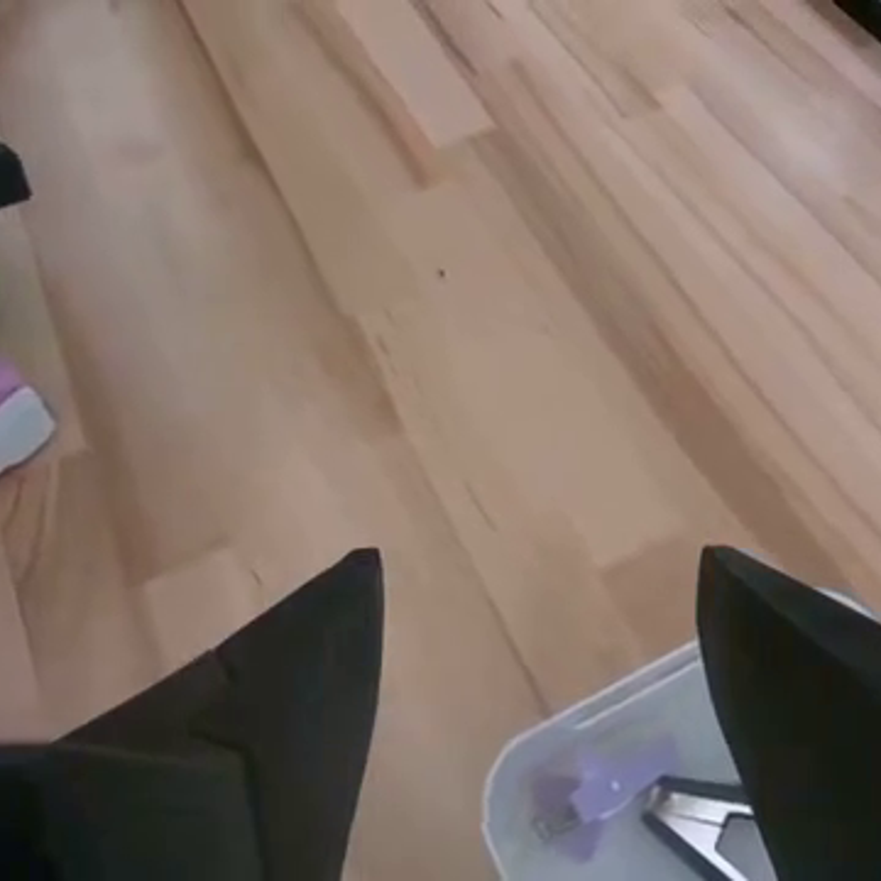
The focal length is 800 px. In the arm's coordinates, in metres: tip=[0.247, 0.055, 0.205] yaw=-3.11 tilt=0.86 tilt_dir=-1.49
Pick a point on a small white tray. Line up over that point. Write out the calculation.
Small white tray: at (529, 737)
Where the gripper would land: (536, 740)
Error right in the picture ≈ -0.002 m
Error up in the picture ≈ 0.000 m
Picture right, in the arm's axes = (cos(yaw), sin(yaw)) = (cos(-3.11), sin(-3.11)) = (-1.000, -0.032)
Picture up, in the arm's axes = (-sin(yaw), cos(yaw)) = (0.032, -1.000)
Move = error right · picture right + error up · picture up = -0.002 · (-1.000, -0.032) + 0.000 · (0.032, -1.000) = (0.002, 0.000) m
Target = tip + move = (0.247, 0.055) + (0.002, 0.000) = (0.249, 0.055) m
Length of the move = √(0.002² + 0.000²) = 0.002 m
Already lined up (within 0.02 m)? 0.002 < 0.02, so yes
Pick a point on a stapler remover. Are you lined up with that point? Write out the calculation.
Stapler remover: at (683, 811)
Where the gripper would land: (536, 740)
Error right in the picture ≈ 0.054 m
Error up in the picture ≈ -0.016 m
Picture right, in the arm's axes = (cos(yaw), sin(yaw)) = (cos(-3.11), sin(-3.11)) = (-1.000, -0.032)
Picture up, in the arm's axes = (-sin(yaw), cos(yaw)) = (0.032, -1.000)
Move = error right · picture right + error up · picture up = 0.054 · (-1.000, -0.032) + (-0.016) · (0.032, -1.000) = (-0.055, 0.014) m
Target = tip + move = (0.247, 0.055) + (-0.055, 0.014) = (0.192, 0.069) m
Length of the move = √((-0.055)² + 0.014²) = 0.057 m
Lined up (within 0.02 m)? 0.057 ≥ 0.02, so no
